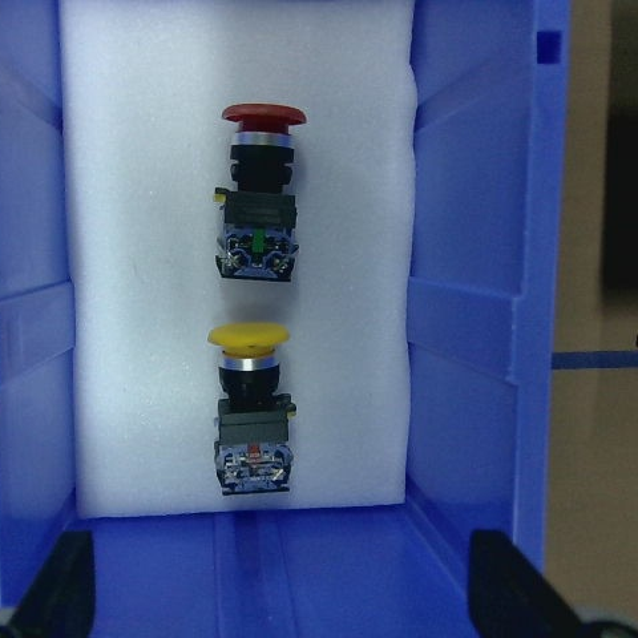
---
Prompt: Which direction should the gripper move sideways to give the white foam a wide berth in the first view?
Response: right

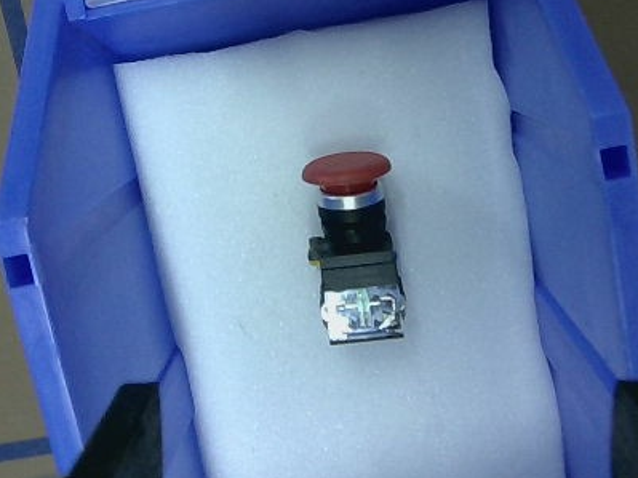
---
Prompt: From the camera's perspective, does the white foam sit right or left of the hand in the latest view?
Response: right

